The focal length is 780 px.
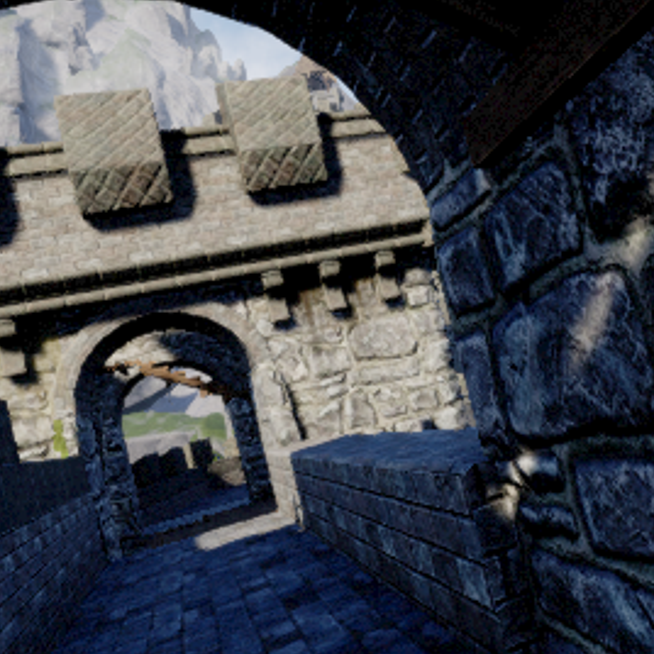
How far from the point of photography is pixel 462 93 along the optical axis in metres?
3.25

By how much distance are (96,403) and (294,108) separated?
1066 cm

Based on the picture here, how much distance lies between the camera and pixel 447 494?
13.6ft

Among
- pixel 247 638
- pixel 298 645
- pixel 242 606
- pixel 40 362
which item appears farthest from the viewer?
pixel 40 362

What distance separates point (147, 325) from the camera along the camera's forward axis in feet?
48.0

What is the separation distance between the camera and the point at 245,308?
13.9m

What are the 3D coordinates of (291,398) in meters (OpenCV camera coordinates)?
(-0.48, 1.23, 13.78)

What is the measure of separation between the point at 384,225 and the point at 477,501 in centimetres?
1048

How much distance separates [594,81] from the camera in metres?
2.34

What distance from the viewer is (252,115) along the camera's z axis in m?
13.3

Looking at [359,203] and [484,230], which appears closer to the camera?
[484,230]

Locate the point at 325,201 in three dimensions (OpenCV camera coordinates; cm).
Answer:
(9, -219, 1387)

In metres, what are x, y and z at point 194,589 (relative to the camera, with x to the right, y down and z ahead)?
(-1.29, 2.73, 8.61)

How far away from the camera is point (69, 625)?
866cm

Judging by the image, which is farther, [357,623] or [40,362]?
[40,362]

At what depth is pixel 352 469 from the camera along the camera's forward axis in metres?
6.54

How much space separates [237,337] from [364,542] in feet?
24.5

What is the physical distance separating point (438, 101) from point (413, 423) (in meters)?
11.0

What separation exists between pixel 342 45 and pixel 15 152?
34.6 feet

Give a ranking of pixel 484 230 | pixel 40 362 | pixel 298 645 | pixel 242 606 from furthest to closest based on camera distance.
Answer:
pixel 40 362, pixel 242 606, pixel 298 645, pixel 484 230

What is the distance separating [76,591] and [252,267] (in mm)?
5851

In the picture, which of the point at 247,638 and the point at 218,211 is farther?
the point at 218,211

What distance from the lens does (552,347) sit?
9.80ft
